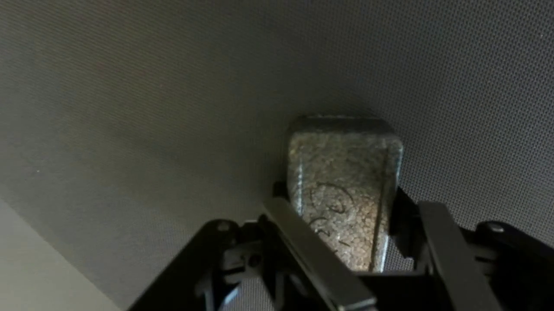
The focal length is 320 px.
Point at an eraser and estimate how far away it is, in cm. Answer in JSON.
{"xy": [343, 163], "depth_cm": 13.5}
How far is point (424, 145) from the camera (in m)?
0.16
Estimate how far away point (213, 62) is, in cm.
15.0
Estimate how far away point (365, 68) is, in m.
0.14
